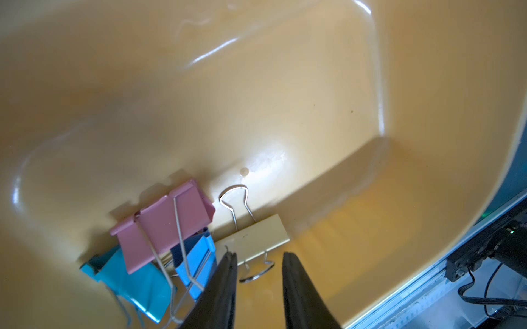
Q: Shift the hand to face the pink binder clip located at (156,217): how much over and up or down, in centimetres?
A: 5.9 cm left and 1.3 cm up, roughly.
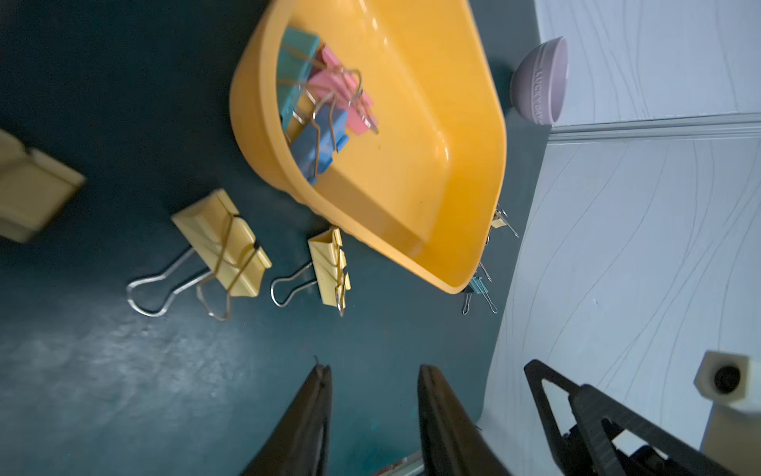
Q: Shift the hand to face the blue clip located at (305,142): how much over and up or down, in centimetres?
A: 4.1 cm left and 6.0 cm up, roughly.
